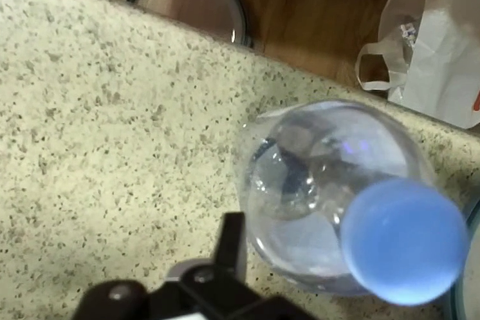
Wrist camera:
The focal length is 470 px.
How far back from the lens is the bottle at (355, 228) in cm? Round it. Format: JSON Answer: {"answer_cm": 13}
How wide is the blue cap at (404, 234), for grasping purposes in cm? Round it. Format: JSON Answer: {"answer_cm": 3}
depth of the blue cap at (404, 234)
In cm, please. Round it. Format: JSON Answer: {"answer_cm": 12}
